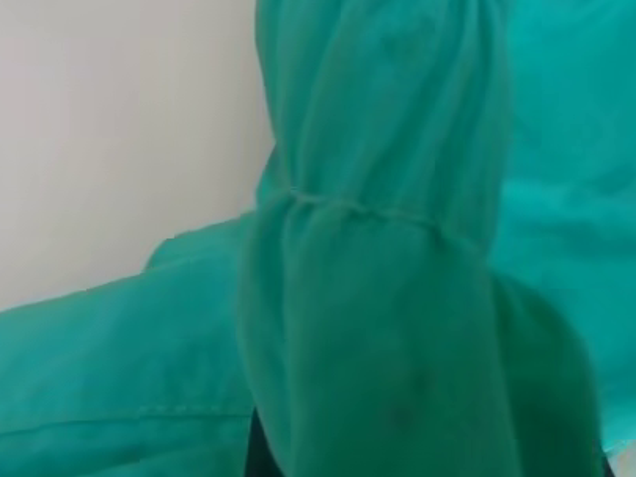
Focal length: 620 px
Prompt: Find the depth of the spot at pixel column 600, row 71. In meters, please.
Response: 0.161 meters.

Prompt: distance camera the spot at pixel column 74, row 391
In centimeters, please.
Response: 13.5 centimeters.

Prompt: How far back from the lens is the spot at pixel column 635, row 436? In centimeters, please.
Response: 13.5 centimeters.

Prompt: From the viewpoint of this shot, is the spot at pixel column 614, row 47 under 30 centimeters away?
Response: Yes.

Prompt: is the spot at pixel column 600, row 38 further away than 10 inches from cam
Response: No.

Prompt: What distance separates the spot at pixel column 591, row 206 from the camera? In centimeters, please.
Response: 14.7 centimeters.

